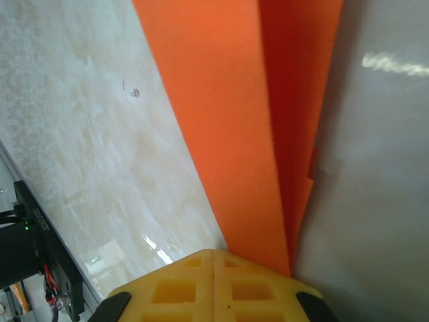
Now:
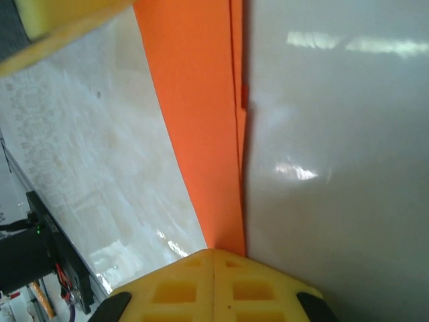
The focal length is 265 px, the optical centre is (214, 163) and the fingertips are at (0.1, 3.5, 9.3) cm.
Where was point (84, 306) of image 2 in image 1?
[72, 314]
